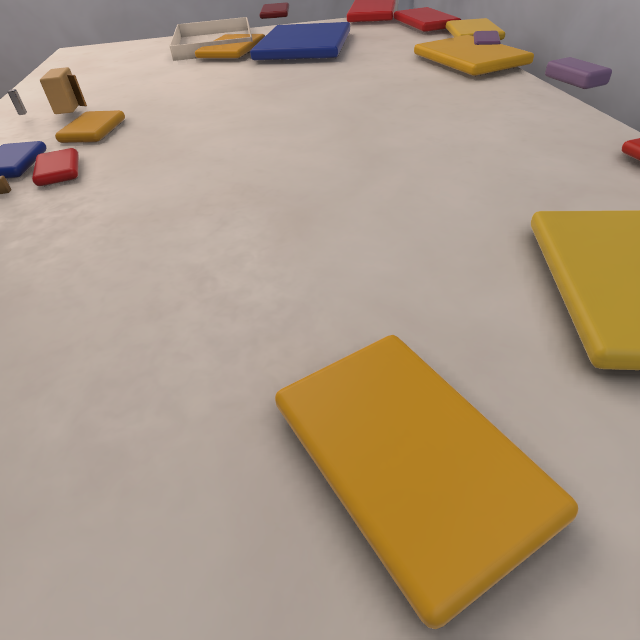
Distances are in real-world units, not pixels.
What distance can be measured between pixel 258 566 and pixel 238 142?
1.053 m

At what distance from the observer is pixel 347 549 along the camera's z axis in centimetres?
43.6

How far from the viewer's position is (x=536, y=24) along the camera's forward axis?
190.4 cm

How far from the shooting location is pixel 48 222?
950 mm

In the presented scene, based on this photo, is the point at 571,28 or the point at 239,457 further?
the point at 571,28

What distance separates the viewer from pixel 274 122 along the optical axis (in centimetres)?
129.9

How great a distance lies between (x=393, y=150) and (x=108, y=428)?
88.1 centimetres

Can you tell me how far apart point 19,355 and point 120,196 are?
481 mm

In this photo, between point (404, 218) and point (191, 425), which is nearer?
point (191, 425)

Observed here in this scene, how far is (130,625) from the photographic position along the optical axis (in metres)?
0.401

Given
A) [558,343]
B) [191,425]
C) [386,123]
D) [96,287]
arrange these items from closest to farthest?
[191,425] < [558,343] < [96,287] < [386,123]

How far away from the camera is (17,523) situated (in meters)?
0.476

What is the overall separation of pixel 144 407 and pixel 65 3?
3401 millimetres

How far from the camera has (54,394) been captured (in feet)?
1.977

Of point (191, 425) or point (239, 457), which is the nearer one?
point (239, 457)

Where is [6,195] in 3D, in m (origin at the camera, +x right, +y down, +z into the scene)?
(-0.720, -0.286, 1.058)

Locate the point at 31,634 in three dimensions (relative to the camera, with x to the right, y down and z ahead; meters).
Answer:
(-0.251, 0.273, 0.400)

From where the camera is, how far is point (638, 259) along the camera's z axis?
663 millimetres

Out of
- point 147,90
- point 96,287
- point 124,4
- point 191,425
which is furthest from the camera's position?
point 124,4

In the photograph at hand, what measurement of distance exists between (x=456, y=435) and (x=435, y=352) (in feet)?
0.526

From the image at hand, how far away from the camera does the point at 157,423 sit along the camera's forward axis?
55.8 cm

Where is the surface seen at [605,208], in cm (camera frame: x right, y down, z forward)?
(52.8, -20.6, 85.2)

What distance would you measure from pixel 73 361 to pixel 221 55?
5.348ft
